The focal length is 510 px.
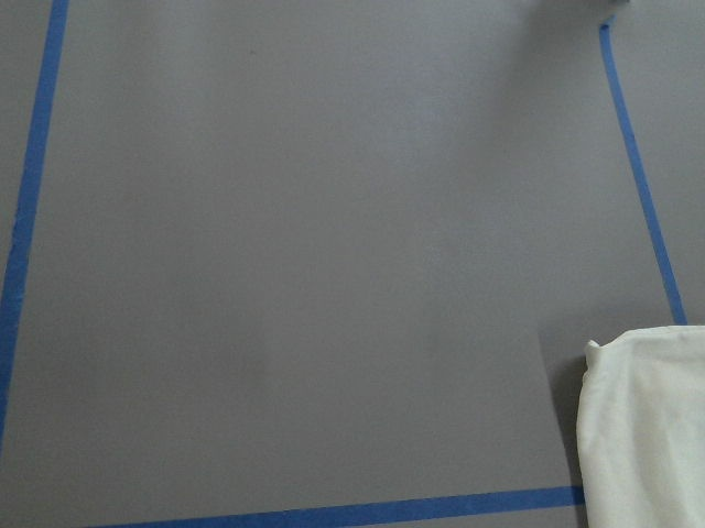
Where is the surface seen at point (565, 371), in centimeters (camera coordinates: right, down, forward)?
(12.8, 6.3, 31.0)

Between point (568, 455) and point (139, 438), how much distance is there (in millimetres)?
233

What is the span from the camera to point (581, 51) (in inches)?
15.81

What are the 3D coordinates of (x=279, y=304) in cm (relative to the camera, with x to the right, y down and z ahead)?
(-4.1, 2.1, 28.6)

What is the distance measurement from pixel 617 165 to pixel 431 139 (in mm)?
142

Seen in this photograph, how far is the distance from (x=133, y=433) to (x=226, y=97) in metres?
0.205

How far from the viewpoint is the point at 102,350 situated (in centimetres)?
26.0

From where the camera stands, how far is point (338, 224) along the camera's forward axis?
1.017 ft

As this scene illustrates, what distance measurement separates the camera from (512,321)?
312 millimetres

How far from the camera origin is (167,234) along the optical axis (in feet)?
0.941

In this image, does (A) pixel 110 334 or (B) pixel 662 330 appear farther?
(B) pixel 662 330

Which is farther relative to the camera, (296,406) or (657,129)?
(657,129)

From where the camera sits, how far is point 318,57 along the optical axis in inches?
13.71

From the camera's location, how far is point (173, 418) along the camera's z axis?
0.256 metres

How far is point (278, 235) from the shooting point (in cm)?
30.0

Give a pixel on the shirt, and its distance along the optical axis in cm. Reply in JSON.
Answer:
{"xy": [650, 429], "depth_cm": 28.2}

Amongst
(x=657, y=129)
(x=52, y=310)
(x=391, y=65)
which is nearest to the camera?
(x=52, y=310)

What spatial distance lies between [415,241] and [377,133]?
0.257 feet
